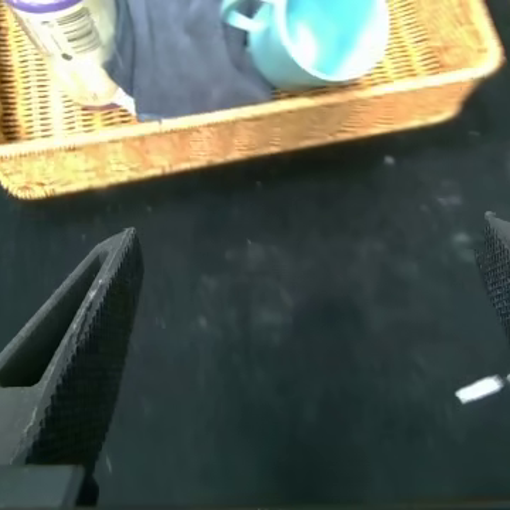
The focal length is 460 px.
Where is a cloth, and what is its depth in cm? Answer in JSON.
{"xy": [184, 70], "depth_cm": 34.3}
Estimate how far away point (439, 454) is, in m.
0.328
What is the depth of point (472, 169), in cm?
40.4
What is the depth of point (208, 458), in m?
0.310
